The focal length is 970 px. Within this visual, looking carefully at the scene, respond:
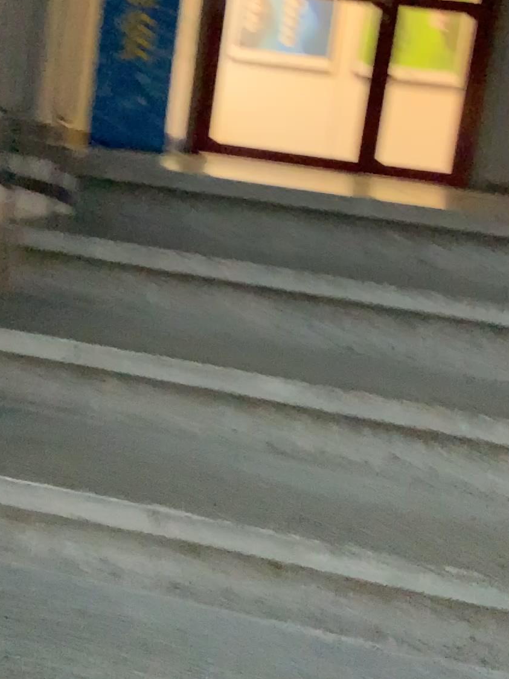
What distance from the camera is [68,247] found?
7.02ft

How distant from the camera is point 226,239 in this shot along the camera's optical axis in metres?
2.30

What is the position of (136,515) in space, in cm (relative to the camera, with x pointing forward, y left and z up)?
(152, 18, -27)

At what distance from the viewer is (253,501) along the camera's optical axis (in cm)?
161

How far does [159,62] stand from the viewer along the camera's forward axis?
4079 mm

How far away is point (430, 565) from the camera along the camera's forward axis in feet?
4.99

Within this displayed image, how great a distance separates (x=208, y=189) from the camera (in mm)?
2449

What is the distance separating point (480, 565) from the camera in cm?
153

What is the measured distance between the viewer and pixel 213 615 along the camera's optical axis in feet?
5.05

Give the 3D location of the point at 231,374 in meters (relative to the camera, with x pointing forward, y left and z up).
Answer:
(1.82, 0.04, -0.07)

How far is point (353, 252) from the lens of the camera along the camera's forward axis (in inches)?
88.0

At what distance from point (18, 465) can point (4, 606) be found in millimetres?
264

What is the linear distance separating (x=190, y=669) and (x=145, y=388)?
0.61 metres

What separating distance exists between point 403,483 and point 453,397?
216 mm

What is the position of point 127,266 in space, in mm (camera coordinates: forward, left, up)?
(2146, 285, 163)

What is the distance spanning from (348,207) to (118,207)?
22.8 inches
